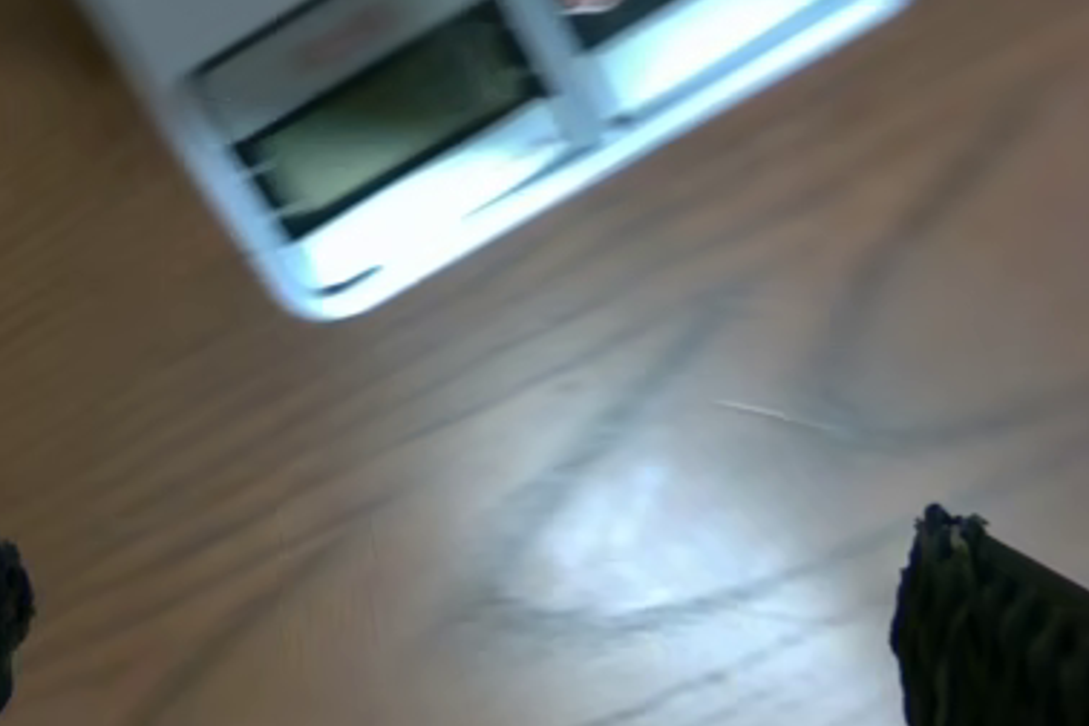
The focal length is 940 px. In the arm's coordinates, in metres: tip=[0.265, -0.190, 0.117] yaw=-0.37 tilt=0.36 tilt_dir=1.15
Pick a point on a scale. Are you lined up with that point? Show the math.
Scale: pixel (433, 18)
Spot straight below the gripper: (453, 341)
Error right in the image ≈ -0.005 m
Error up in the image ≈ 0.071 m
Image right, in the arm's axes = (cos(yaw), sin(yaw)) = (cos(-0.37), sin(-0.37)) = (0.932, -0.362)
Image up, in the arm's axes = (-sin(yaw), cos(yaw)) = (0.362, 0.932)
Move = error right × image right + error up × image up = -0.005 × (0.932, -0.362) + 0.071 × (0.362, 0.932) = (0.021, 0.068) m
Goal = tip + move = (0.265, -0.190) + (0.021, 0.068) = (0.286, -0.122) m
Distance to move = √(0.021² + 0.068²) = 0.071 m
Lined up (within 0.02 m)? 0.071 ≥ 0.02, so no
